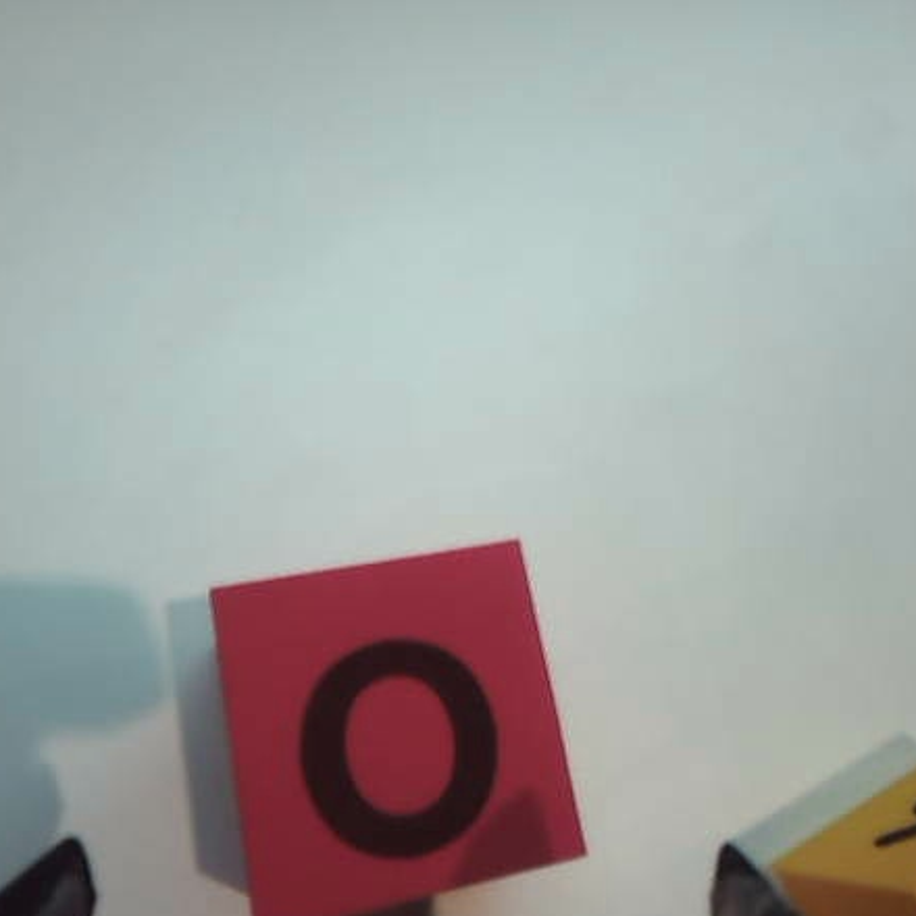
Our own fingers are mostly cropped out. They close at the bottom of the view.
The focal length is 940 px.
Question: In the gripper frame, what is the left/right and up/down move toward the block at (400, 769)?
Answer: left: 0.005 m, down: 0.025 m

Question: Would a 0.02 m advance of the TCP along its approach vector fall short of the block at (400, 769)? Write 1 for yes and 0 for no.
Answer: 1

